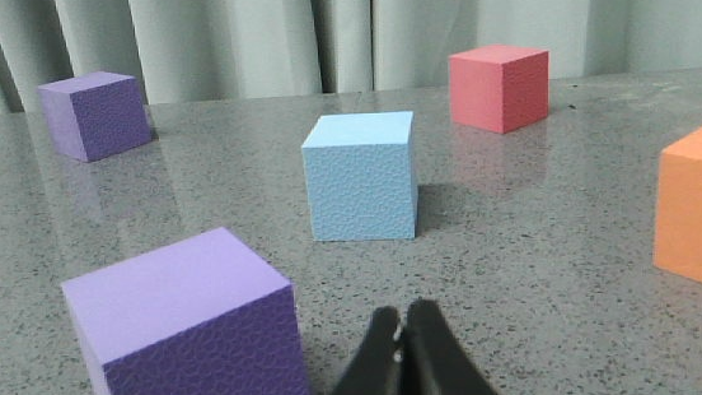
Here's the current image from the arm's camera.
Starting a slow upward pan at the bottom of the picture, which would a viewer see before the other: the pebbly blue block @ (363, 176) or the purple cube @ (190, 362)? the purple cube
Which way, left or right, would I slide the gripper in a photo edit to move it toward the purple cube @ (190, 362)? left
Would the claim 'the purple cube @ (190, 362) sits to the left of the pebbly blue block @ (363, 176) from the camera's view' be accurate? yes
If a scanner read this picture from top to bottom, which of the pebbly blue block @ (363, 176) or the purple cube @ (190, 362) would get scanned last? the purple cube
